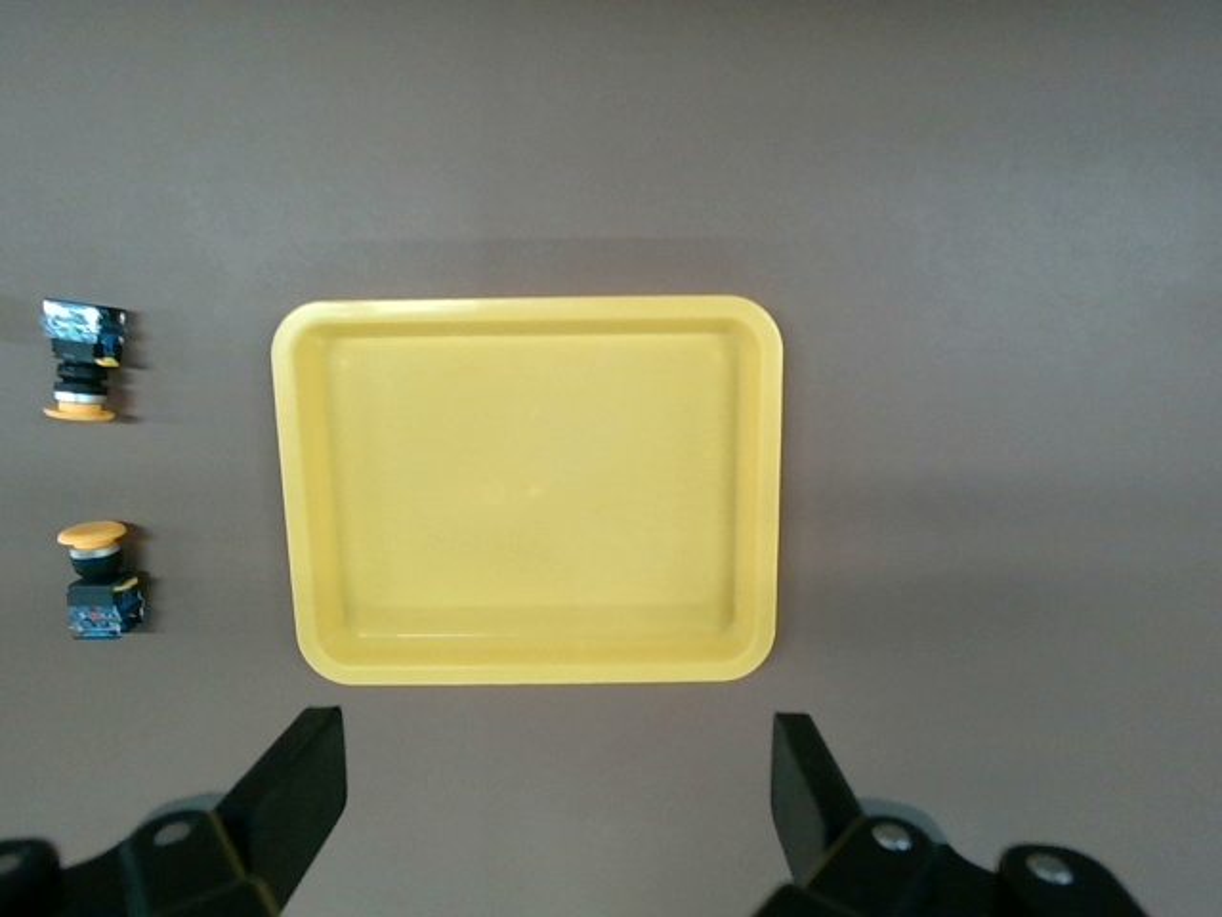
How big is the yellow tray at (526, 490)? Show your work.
Physical size ≈ 33.3 cm
Edges: (282, 492), (779, 488)
Apparent size = √((779 − 282)² + (492 − 488)²) = 497 px
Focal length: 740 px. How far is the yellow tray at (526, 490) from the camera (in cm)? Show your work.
Distance = focal length × physical size / apparent size = 740 × 33.3 / 497 = 49.6 cm
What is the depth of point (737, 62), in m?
0.475
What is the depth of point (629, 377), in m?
0.508
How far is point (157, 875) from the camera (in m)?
0.097
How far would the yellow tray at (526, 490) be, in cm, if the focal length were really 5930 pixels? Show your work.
Distance = focal length × physical size / apparent size = 5930 × 33.3 / 497 = 397.3 cm
